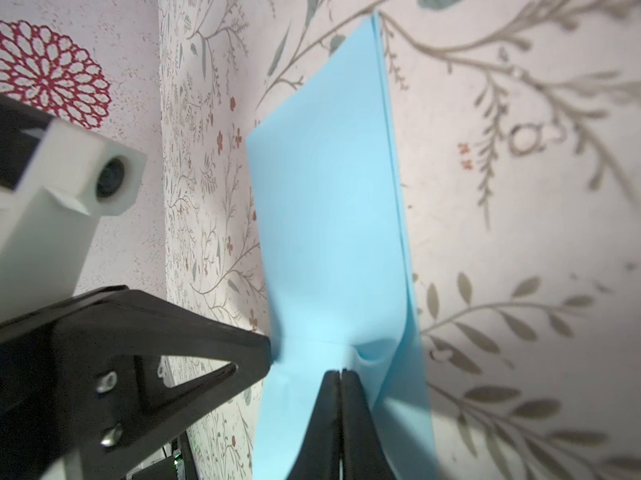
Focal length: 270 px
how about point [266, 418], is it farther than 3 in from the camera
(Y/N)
Y.

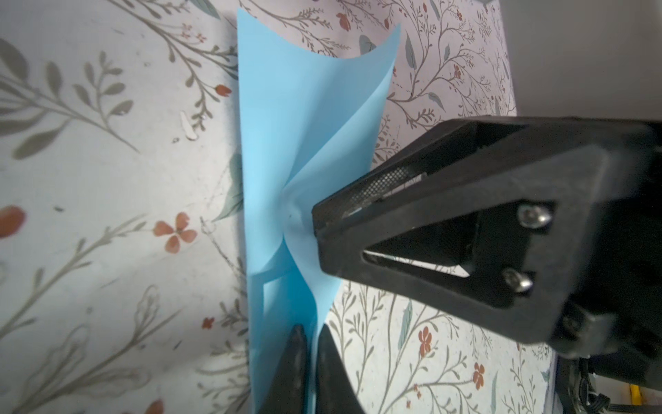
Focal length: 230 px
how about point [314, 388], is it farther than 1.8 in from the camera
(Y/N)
Y.

